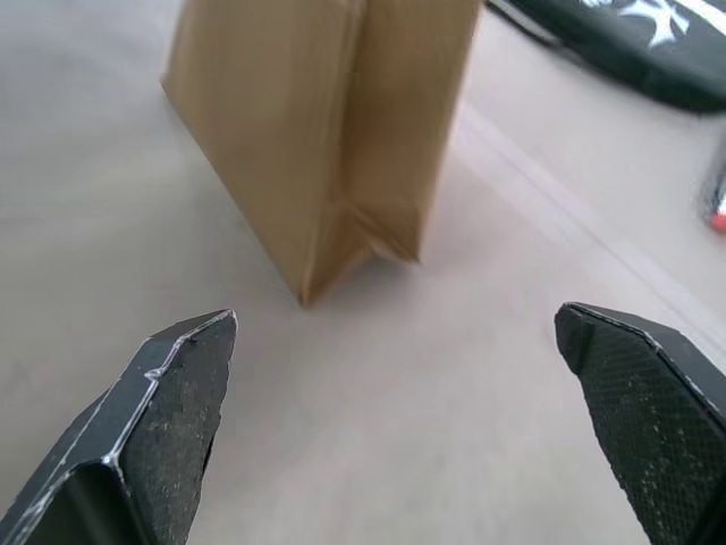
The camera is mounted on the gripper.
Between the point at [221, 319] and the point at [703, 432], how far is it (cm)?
~8.2cm
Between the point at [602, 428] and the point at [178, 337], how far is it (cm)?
~8.2cm
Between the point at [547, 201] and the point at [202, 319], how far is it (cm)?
~27.4cm
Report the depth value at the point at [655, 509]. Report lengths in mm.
~70mm
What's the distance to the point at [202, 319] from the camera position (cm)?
~9.3cm
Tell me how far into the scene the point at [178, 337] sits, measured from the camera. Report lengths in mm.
~77mm
